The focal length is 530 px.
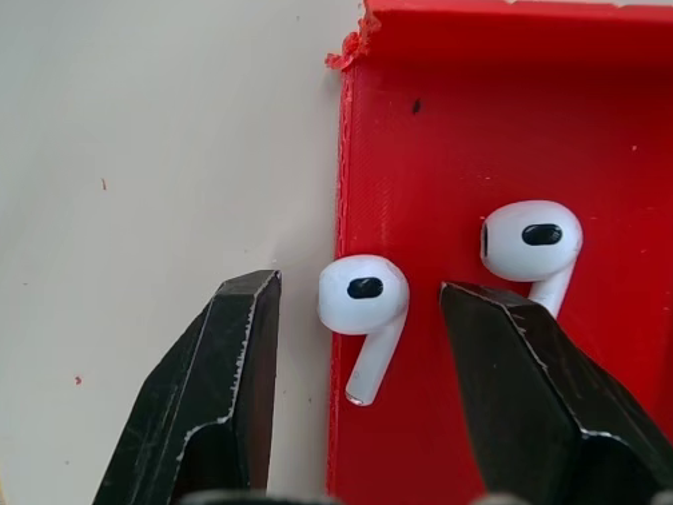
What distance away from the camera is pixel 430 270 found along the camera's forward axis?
0.11 metres

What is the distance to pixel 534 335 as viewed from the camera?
77 millimetres

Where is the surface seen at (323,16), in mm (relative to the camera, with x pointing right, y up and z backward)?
(-2, 44, -100)

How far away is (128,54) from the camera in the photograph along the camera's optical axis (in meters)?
0.10

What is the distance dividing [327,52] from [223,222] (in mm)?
39

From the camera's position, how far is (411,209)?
0.10 m

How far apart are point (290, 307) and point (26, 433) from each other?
0.222ft

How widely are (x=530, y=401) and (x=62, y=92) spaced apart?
0.10 m

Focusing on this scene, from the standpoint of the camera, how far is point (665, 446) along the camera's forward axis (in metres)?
0.06

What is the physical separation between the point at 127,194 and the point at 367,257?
0.166ft

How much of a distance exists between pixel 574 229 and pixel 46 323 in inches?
4.26

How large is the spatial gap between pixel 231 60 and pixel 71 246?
5.1cm

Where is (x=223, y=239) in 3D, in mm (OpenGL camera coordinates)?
(-23, 3, -107)

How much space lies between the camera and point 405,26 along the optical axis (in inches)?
2.87

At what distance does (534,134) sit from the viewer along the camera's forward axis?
10.2 cm

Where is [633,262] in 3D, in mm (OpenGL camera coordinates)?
(60, -2, -108)

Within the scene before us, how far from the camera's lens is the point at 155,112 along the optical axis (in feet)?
0.34

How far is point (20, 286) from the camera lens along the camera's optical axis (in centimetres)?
11.0
